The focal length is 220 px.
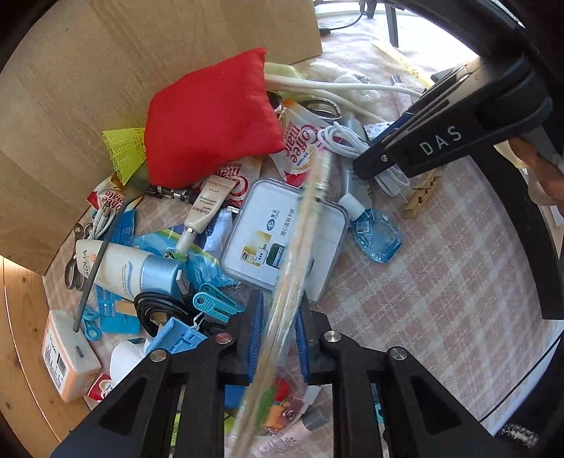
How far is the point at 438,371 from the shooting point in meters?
0.119

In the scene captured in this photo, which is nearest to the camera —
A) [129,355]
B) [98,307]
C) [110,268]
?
[129,355]

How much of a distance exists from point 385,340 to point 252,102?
190 mm

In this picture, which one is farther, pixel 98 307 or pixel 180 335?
pixel 98 307

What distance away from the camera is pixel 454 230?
141 mm

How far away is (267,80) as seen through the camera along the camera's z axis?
14.8 cm

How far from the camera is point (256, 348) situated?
8.1 cm

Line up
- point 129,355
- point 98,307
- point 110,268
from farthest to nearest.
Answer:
point 98,307 > point 110,268 > point 129,355

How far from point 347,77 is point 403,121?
0.073m

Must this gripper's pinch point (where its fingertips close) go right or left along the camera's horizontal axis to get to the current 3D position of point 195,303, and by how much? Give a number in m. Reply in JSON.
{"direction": "left", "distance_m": 0.049}

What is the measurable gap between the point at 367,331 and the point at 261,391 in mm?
89

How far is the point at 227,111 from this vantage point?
0.399 ft

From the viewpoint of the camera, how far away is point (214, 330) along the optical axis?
0.421 ft

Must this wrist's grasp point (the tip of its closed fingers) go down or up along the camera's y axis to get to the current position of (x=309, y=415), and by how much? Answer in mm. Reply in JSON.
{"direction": "down", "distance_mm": 92}

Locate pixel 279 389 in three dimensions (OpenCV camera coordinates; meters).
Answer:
(0.000, 0.104, 0.125)

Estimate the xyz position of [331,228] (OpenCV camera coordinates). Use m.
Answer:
(0.032, -0.007, 0.130)

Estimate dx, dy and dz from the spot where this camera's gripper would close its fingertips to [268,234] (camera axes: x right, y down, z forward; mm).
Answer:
(-6, -38, -2)

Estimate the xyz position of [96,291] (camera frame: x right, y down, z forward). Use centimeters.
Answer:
(-19.3, 5.5, 16.4)

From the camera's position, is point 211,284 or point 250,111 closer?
point 250,111

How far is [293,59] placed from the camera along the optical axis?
7.47 inches

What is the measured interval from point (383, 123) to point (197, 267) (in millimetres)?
195

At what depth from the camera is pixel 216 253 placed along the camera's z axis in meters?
0.151

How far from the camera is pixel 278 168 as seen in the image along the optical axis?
16.4cm

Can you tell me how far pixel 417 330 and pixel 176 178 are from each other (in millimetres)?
215

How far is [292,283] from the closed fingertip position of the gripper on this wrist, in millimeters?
30

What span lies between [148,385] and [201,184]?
5.91 inches
